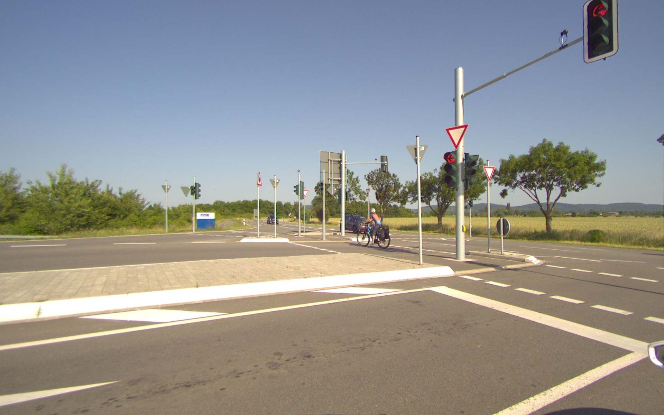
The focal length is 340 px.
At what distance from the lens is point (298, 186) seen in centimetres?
2264

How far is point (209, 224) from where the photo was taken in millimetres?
28936

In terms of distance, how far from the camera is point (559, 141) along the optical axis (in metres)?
31.9

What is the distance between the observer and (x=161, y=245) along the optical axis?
1285cm

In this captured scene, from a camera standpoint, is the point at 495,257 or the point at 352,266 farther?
the point at 495,257

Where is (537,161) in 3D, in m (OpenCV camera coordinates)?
(20.73, -4.76, 34.73)

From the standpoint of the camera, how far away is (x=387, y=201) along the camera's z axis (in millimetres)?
58758

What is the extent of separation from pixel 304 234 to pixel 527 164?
24448 millimetres

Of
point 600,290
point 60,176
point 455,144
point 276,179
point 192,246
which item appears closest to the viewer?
point 600,290

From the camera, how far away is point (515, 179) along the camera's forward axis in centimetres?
3650

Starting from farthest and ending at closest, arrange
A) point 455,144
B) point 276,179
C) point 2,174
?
point 2,174
point 276,179
point 455,144

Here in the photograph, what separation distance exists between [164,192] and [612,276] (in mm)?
21782

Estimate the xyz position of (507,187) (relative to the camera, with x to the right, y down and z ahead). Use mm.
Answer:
(18534, -2317, 36514)

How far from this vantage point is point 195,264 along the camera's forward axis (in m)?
7.76

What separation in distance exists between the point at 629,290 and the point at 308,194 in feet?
65.0

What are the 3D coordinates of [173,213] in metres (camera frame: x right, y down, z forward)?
(-22.37, 0.47, 47.19)

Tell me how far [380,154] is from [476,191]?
1911 cm

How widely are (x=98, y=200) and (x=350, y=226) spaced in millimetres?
24335

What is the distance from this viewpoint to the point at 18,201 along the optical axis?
30.8 meters

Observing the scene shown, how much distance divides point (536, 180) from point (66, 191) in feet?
148

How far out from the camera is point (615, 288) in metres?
6.84

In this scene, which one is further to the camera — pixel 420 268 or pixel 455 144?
pixel 455 144

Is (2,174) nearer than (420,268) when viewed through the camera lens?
No
